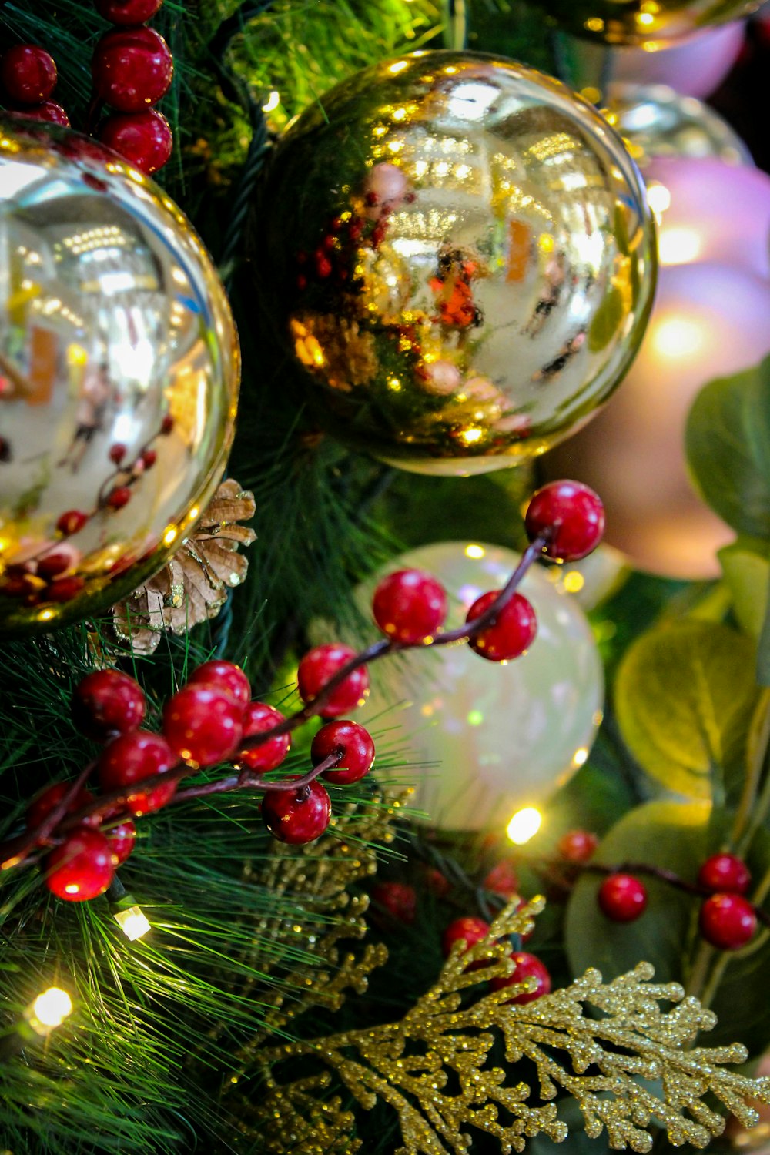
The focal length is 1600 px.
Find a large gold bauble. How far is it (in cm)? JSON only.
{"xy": [456, 260], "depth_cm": 36.2}
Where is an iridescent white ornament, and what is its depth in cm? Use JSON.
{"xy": [487, 701], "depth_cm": 48.7}
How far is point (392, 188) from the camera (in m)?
0.365
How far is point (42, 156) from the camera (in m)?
0.289
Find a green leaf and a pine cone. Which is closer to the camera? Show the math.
Green leaf: at (687, 704), depth ≈ 51.4 cm
Pine cone: at (191, 575), depth ≈ 37.1 cm
Compare the depths: 37.1 < 51.4
Answer: pine cone
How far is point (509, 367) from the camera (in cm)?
37.0
